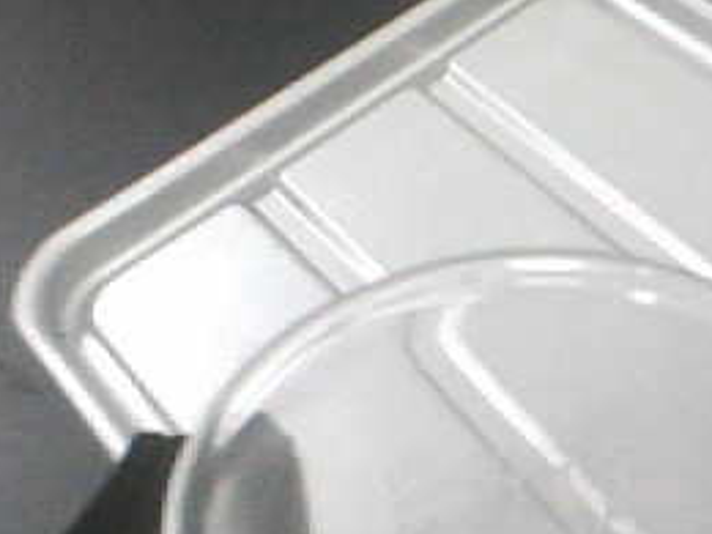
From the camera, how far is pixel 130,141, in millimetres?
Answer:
Pixel 130,141 sits about 290 mm away.
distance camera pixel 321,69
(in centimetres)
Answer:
Roughly 29.3 cm.
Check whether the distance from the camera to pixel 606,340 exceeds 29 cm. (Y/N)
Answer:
N.
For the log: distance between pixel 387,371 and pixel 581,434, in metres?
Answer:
Best guess: 0.021 m.
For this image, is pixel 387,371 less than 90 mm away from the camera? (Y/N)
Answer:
N.
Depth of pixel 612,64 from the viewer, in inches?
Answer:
Roughly 10.9 in from the viewpoint.
